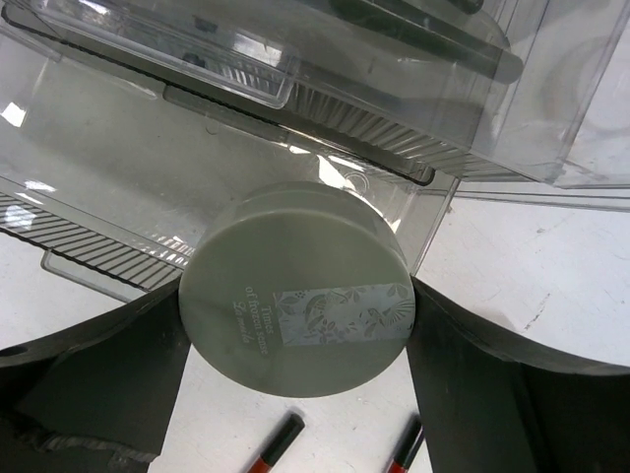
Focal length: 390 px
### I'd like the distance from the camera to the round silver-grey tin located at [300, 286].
Around 11.6 cm

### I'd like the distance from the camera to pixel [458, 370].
Around 9.2 cm

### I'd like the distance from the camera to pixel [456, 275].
Around 28.5 cm

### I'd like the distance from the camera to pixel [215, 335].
Around 12.6 cm

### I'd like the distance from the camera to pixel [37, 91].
Around 24.9 cm

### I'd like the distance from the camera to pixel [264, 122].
Around 26.0 cm

